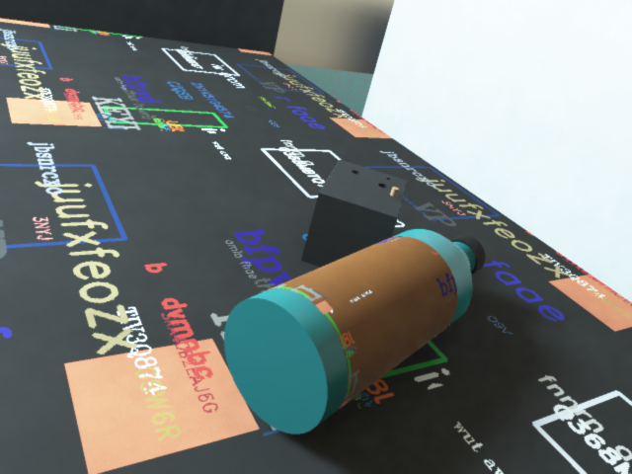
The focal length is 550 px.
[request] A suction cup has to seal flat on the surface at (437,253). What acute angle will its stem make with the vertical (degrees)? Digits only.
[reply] 17
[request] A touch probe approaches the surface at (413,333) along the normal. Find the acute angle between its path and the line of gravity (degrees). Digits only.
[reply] 73
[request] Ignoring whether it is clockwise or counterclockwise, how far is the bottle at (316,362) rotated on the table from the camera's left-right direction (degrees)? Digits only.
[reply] 49
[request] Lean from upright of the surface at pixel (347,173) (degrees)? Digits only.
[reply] 89
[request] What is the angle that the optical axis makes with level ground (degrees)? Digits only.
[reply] 28
